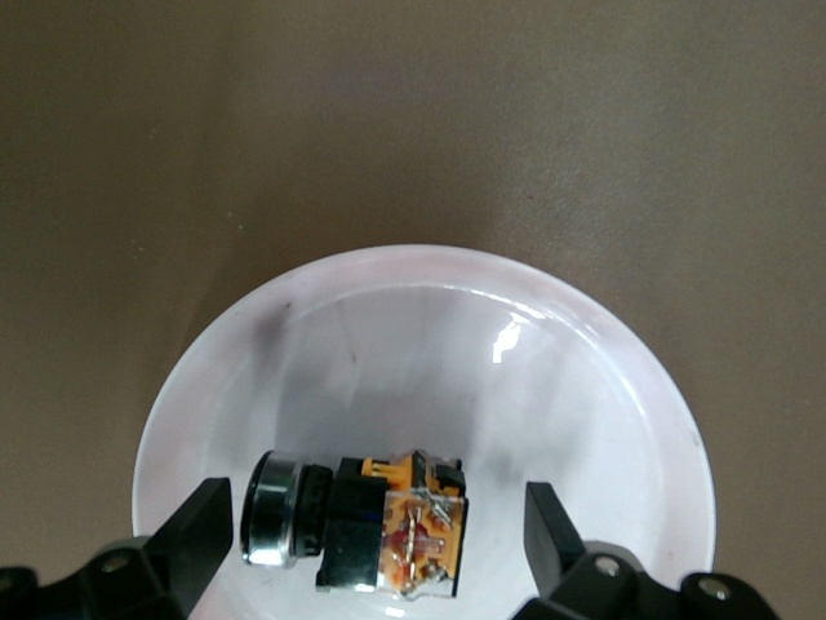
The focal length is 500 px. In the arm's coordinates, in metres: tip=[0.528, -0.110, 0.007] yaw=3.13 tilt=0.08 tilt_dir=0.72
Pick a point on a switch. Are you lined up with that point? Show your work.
Switch: pixel (389, 523)
Where the gripper would land: (383, 494)
Offset right in the picture: about 0.004 m
Offset up in the picture: about 0.000 m
Picture right, in the arm's axes = (cos(yaw), sin(yaw)) = (cos(3.13), sin(3.13)) = (-1.000, 0.012)
Picture up, in the arm's axes = (-sin(yaw), cos(yaw)) = (-0.012, -1.000)
Move = offset right * picture right + offset up * picture up = 0.004 * (-1.000, 0.012) + 0.000 * (-0.012, -1.000) = (-0.004, 0.000) m
New position = tip + move = (0.528, -0.110) + (-0.004, 0.000) = (0.524, -0.110) m
Distance to move = sqrt((-0.004)^2 + 0.000^2) = 0.004 m
Lined up (within 0.02 m)? 0.004 < 0.02, so yes
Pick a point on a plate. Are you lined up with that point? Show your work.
Plate: pixel (426, 350)
Where the gripper would land: (383, 494)
Offset right in the picture: about 0.014 m
Offset up in the picture: about 0.046 m
Picture right, in the arm's axes = (cos(yaw), sin(yaw)) = (cos(3.13), sin(3.13)) = (-1.000, 0.012)
Picture up, in the arm's axes = (-sin(yaw), cos(yaw)) = (-0.012, -1.000)
Move = offset right * picture right + offset up * picture up = 0.014 * (-1.000, 0.012) + 0.046 * (-0.012, -1.000) = (-0.015, -0.046) m
New position = tip + move = (0.528, -0.110) + (-0.015, -0.046) = (0.513, -0.156) m
Distance to move = sqrt((-0.015)^2 + (-0.046)^2) = 0.048 m
Lined up (within 0.02 m)? 0.048 >= 0.02, so no
